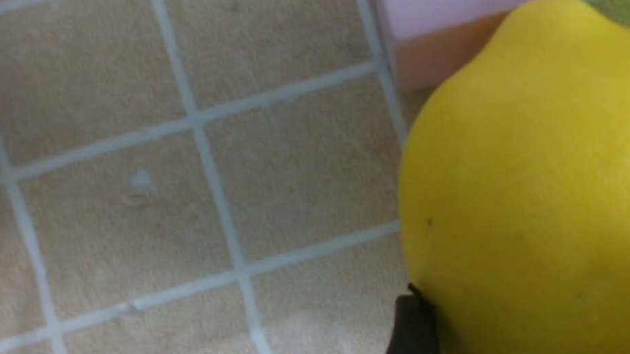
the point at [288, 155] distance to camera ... 159 mm
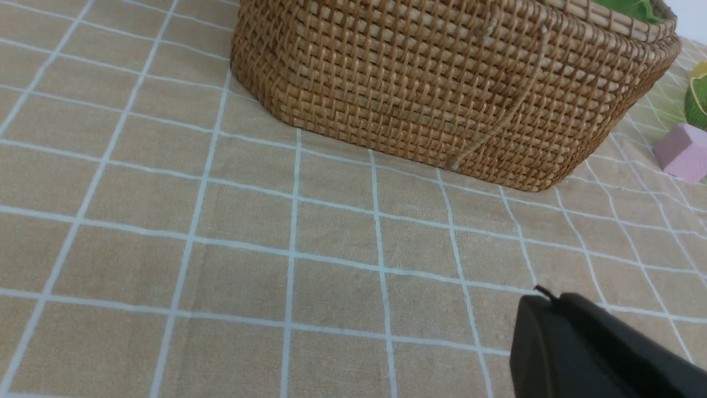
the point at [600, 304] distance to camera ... 305 mm
